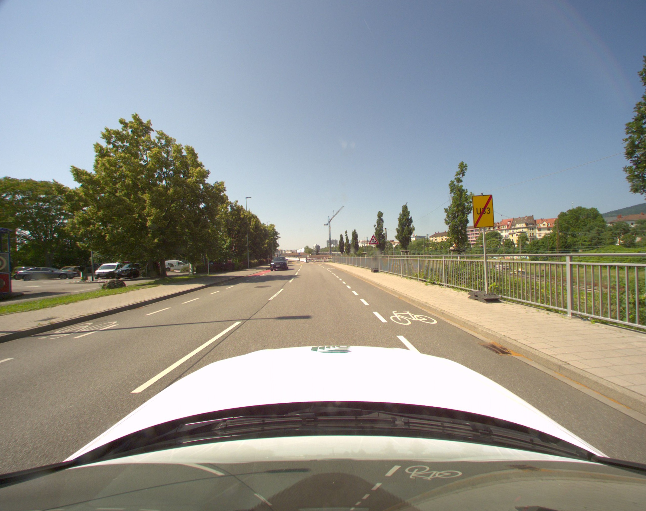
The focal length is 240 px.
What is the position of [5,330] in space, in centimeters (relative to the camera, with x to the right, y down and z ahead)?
(-726, 171, 545)

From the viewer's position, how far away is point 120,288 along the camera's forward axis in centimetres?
1273

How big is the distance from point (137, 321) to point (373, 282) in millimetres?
10213

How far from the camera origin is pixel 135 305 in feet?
28.1

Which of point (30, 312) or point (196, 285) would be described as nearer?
point (30, 312)

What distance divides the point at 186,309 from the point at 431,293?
8109 millimetres

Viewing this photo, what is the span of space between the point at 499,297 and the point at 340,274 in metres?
13.7

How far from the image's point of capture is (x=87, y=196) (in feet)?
46.0

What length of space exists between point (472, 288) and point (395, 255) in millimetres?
7434

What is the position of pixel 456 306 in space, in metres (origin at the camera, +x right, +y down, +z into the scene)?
(3.42, 1.35, 6.39)

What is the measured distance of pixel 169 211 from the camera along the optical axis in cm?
1826

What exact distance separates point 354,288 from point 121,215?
644 inches

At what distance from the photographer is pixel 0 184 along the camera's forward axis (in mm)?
34298

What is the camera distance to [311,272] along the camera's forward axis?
74.5 ft

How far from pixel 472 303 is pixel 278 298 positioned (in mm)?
6233

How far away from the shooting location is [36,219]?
35587 mm

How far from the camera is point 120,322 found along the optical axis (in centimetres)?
637

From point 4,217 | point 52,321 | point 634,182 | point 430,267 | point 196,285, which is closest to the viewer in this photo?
point 634,182

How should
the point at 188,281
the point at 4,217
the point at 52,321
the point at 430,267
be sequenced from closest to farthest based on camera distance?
the point at 52,321, the point at 430,267, the point at 188,281, the point at 4,217

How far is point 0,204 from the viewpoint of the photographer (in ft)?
111

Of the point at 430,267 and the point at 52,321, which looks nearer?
the point at 52,321

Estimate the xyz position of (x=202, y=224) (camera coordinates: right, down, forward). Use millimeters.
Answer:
(-8663, -2036, 16756)

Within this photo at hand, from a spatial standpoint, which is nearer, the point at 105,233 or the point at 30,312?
the point at 30,312
